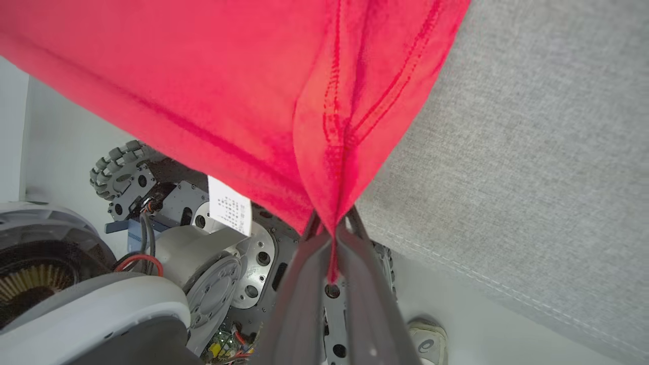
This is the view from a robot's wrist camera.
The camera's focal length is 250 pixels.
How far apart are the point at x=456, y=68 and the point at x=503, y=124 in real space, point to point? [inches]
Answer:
Approx. 1.5 in.
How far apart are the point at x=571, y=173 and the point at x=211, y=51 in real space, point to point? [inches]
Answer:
Approx. 8.2 in.
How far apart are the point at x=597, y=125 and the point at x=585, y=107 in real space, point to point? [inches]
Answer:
Approx. 0.4 in.
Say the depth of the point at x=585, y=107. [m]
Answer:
Approx. 0.113 m.
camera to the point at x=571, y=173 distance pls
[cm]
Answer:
Approx. 12.1 cm.
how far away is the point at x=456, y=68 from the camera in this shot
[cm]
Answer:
Approx. 12.6 cm.
